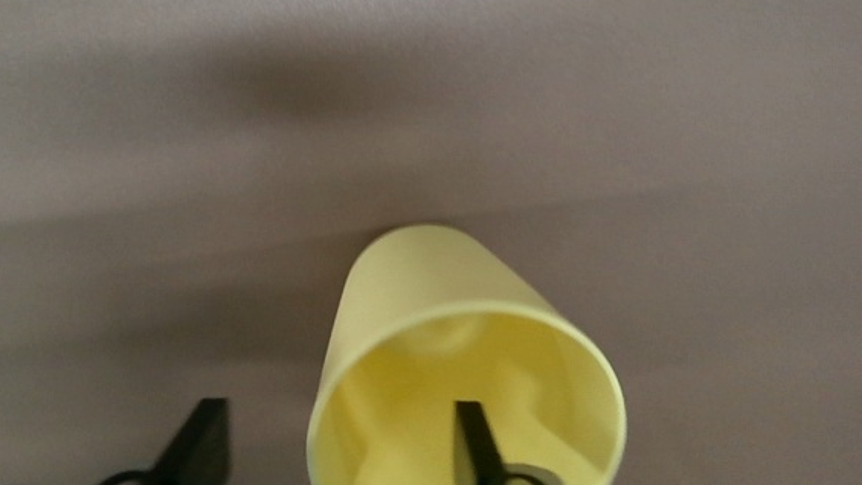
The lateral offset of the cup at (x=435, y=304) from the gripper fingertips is 0.9 inches to the right.
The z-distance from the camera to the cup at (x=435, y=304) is 5.3 inches.
